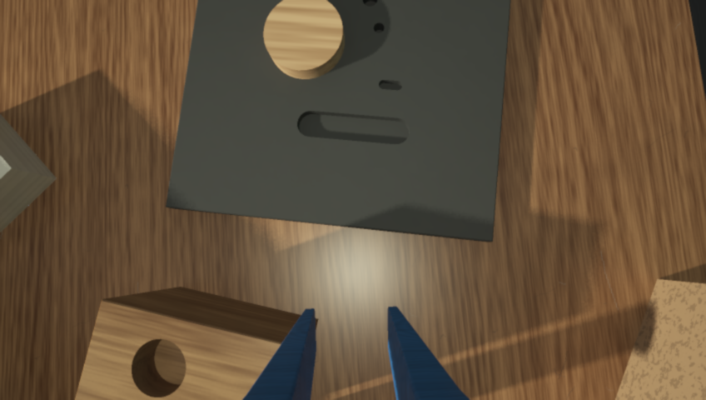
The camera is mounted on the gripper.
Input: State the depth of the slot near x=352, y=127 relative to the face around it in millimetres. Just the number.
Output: 5
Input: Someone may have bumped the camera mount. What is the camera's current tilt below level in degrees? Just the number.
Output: 82
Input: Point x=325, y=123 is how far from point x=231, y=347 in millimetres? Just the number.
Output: 116
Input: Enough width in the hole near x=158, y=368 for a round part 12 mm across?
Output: Yes
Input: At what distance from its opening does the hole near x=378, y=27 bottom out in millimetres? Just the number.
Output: 7
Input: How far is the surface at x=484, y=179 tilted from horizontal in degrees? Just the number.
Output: 0
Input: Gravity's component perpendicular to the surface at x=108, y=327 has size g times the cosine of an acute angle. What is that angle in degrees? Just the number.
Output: 0
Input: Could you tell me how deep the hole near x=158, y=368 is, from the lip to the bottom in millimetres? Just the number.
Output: 16
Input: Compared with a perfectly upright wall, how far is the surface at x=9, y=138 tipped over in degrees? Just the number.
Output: 0
